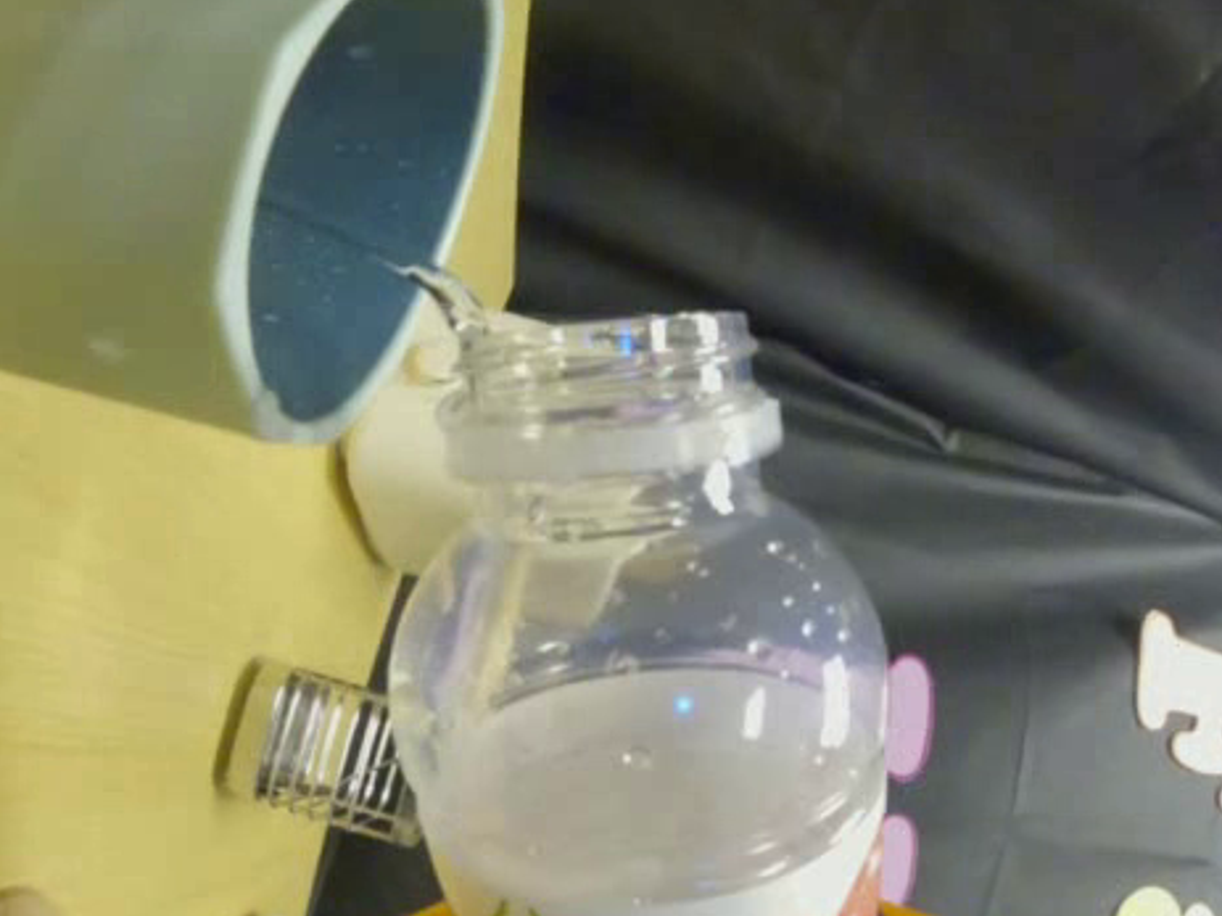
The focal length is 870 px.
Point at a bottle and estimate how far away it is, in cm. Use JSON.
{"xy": [632, 640], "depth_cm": 9.3}
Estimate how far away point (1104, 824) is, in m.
0.968
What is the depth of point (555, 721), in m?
0.092
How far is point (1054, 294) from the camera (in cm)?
92.4
